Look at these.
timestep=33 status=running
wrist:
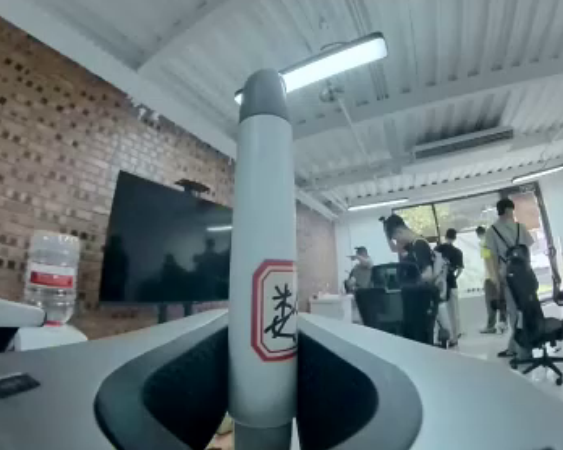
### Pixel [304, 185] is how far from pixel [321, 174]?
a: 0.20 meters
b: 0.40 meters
b

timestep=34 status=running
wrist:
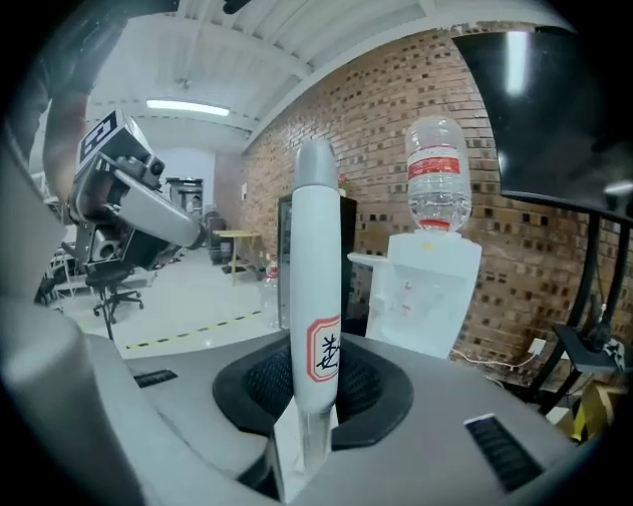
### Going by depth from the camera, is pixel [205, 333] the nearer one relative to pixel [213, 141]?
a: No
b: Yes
b

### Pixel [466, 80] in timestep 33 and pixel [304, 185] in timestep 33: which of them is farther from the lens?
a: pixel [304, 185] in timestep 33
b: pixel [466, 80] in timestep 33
a

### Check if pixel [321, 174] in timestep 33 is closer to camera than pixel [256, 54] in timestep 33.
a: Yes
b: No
b

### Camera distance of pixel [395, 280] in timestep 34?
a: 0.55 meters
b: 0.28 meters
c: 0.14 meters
a

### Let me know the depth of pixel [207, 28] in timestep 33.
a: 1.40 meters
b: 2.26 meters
a

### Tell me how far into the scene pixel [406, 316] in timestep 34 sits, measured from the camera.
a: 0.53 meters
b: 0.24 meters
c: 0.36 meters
a

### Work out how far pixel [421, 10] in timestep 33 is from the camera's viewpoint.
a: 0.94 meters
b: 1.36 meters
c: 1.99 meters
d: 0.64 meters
b

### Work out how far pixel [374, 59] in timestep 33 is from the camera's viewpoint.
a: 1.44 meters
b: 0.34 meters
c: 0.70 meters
a

